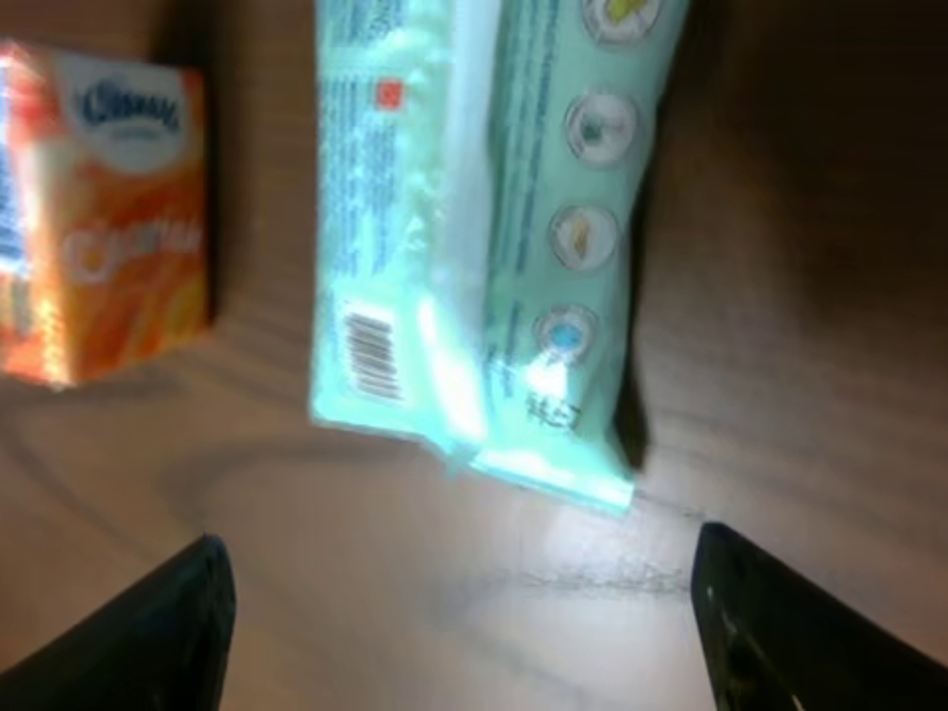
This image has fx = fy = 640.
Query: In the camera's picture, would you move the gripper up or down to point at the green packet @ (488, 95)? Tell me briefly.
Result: Should be up.
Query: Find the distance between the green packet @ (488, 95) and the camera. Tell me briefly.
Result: 0.114 m.
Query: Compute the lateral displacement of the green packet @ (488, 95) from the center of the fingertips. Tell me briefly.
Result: 0.007 m right.
